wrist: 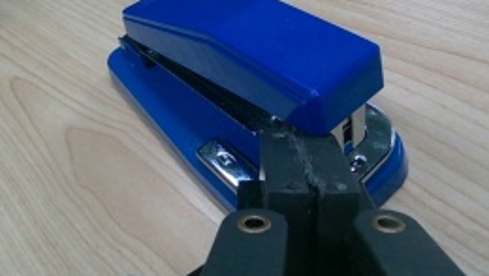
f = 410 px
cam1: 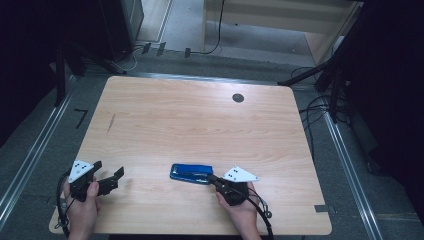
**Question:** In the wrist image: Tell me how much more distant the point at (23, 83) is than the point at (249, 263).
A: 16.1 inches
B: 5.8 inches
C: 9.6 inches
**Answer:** B

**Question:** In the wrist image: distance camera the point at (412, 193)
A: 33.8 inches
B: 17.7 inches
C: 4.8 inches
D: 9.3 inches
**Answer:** C

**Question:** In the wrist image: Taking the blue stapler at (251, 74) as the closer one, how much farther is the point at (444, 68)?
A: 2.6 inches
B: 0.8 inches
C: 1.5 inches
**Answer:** A

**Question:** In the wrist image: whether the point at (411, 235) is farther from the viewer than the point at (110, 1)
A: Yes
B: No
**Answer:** B

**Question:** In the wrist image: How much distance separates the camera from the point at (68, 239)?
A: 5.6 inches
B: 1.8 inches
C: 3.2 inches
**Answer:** A

